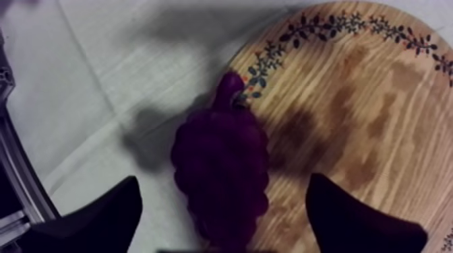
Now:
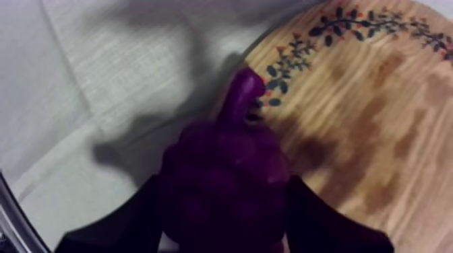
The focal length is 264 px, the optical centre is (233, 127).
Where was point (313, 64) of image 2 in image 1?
[285, 63]
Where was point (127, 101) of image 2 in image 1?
[143, 102]
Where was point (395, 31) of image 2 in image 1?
[355, 30]
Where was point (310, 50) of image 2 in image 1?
[281, 52]
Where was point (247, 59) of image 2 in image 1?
[231, 64]
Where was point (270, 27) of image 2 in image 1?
[249, 38]
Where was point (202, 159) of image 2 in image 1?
[195, 128]
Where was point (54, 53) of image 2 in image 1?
[83, 68]
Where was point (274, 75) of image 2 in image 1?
[254, 73]
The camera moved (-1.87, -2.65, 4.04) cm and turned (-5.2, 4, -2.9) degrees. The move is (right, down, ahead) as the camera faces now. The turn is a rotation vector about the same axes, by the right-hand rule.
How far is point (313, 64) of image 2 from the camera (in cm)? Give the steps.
Same point in image 1: (285, 63)
Lens distortion: small
Without the rotation = (285, 63) rotated by (5.2, -4, 2.9) degrees = (271, 40)
Parallax in x = 271 - 313 = -42 px
Pixels from centre = 271 - 233 = 38 px
Depth = (focal length * move right - pixels from centre * move ahead) / parallax = (264 * (-1.87) - 38 * 4.04) / (-42) = (-493.68 - 153.52) / (-42) = -647.2 / (-42) = 15.4 cm
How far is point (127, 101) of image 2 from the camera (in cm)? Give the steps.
Same point in image 1: (143, 102)
Lens distortion: too large to triangulate
Depth: about 15.7 cm
